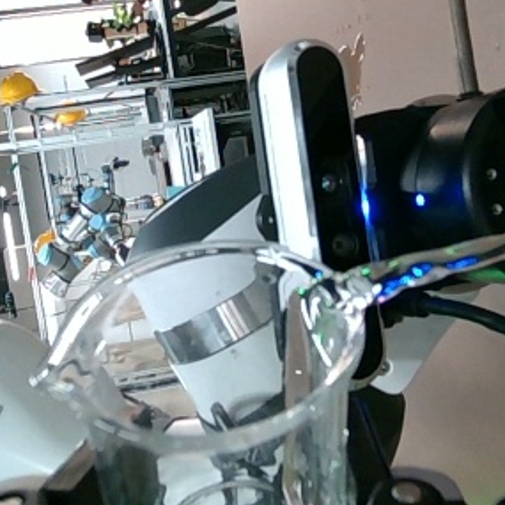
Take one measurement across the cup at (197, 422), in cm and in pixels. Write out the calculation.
Actual span ≈ 4.4 cm
Edges: (84, 422), (344, 422)
Span in pixels = 344 − 84 = 260 px
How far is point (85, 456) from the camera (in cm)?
13.1
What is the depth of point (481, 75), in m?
0.517
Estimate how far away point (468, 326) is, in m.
0.603
